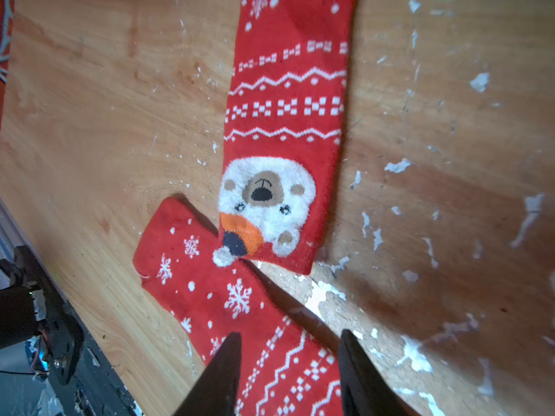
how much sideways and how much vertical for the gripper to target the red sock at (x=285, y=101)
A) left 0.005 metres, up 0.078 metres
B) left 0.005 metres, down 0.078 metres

A)

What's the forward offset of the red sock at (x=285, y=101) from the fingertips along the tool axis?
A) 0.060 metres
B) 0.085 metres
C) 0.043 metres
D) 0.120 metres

B)

